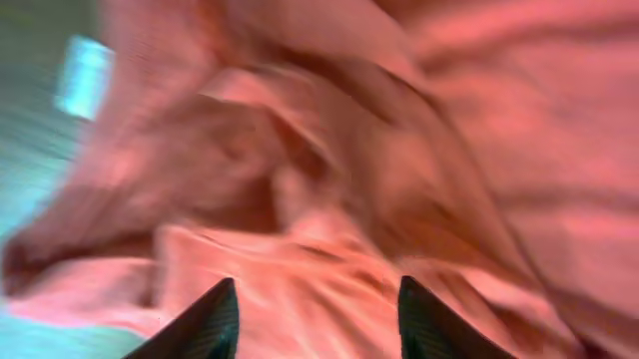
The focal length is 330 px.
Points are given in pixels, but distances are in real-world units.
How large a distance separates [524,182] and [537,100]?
1.48 inches

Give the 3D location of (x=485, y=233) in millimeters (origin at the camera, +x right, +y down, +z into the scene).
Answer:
(80, 26, 157)

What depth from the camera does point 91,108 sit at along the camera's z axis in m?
0.15

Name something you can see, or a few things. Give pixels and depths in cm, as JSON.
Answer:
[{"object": "orange-red T-shirt", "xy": [419, 140], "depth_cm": 14.5}]

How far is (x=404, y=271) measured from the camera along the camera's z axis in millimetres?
165

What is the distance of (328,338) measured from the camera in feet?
0.60

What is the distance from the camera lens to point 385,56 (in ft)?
0.44

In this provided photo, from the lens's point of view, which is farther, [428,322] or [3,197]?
[3,197]

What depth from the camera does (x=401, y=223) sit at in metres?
0.16

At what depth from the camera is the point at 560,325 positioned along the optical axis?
172 millimetres

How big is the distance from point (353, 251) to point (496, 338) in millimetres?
94

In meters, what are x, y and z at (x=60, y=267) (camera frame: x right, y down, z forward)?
(-0.140, 0.047, 0.172)

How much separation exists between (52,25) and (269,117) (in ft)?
0.32

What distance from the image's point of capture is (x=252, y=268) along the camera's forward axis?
17.1 cm

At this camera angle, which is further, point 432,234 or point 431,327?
point 432,234

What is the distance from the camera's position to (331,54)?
0.14 metres

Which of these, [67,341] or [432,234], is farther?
[67,341]

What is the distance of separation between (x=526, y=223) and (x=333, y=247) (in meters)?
0.09
